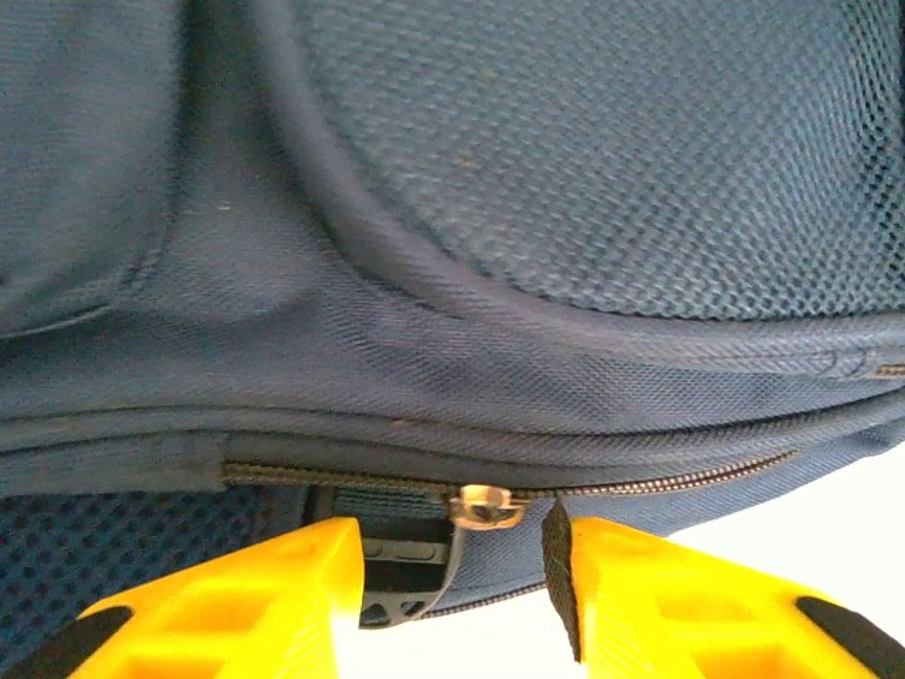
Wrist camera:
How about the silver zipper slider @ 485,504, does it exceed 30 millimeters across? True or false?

False.

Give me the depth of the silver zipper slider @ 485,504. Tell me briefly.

Looking through the camera, the silver zipper slider @ 485,504 is about 4.1 inches away.

